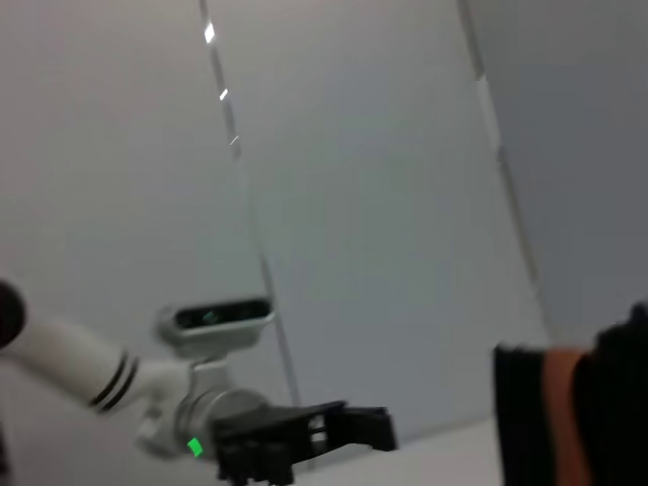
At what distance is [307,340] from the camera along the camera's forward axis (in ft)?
2.993

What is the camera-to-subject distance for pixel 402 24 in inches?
39.19

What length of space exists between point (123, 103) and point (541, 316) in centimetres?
71.3

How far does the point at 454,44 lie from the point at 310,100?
0.866 ft

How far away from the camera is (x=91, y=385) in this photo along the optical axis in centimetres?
54.2

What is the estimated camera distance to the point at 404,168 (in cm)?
96.9

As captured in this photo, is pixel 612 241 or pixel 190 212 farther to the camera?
pixel 190 212

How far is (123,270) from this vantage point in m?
0.868

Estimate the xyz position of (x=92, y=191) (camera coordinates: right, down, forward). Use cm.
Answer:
(-33.5, -7.4, 86.9)

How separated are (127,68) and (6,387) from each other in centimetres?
47.0

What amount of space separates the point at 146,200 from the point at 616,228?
0.634 metres

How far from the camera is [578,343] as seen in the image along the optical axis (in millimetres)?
905

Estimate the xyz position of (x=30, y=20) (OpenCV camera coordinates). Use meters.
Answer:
(-0.424, -0.317, 0.875)

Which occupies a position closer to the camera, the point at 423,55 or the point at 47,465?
the point at 47,465

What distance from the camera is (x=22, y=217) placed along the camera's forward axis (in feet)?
2.781

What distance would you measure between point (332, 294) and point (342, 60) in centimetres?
36.8

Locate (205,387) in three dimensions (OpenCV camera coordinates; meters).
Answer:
(-0.112, 0.127, 0.547)

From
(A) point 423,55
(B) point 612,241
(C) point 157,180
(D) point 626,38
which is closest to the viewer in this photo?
(D) point 626,38

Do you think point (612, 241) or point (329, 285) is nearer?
point (612, 241)

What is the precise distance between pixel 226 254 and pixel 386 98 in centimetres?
35.3

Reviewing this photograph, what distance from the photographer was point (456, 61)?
3.308 feet

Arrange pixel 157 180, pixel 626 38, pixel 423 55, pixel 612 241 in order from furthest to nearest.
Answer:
pixel 423 55, pixel 157 180, pixel 612 241, pixel 626 38

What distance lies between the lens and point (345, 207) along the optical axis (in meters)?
0.942
